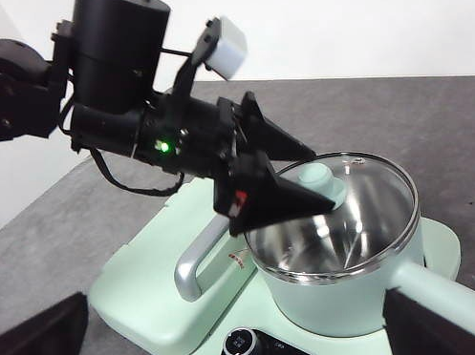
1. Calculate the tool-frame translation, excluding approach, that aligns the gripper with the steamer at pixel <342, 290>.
Right: 8.5 centimeters; down: 11.7 centimeters
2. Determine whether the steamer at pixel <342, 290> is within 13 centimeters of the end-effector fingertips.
No
